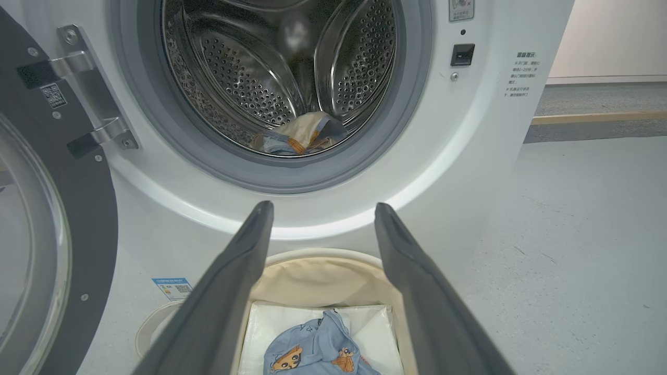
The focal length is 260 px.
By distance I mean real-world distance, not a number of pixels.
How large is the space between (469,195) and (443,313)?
0.353 m

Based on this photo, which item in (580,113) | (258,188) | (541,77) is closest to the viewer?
(541,77)

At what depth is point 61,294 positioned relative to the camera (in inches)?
7.11

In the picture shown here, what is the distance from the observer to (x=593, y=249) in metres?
0.625

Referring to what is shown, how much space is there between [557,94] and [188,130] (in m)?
1.594

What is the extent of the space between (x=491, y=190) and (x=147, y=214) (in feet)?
1.662

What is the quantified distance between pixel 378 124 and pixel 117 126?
0.318 meters

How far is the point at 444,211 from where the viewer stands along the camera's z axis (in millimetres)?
389

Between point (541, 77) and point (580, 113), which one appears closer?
point (541, 77)

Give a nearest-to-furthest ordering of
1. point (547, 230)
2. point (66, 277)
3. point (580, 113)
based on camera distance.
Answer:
point (66, 277)
point (547, 230)
point (580, 113)

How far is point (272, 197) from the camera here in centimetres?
39.0

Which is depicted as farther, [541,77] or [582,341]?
[582,341]

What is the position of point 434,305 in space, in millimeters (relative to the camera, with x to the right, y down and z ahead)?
(27, 32, 66)

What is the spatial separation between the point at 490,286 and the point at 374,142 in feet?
1.589

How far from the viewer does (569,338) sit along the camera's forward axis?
1.540 feet

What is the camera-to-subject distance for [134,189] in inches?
13.64

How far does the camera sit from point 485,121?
301 mm

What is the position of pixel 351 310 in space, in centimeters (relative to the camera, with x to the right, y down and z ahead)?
(3.9, 23.1, 46.0)

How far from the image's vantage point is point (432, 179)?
354 millimetres

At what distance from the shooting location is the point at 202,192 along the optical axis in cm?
37.8

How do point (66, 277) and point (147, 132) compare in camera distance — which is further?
point (147, 132)

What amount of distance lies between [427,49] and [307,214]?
27.9 centimetres

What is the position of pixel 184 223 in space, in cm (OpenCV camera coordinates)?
(-22.1, 6.3, 38.7)
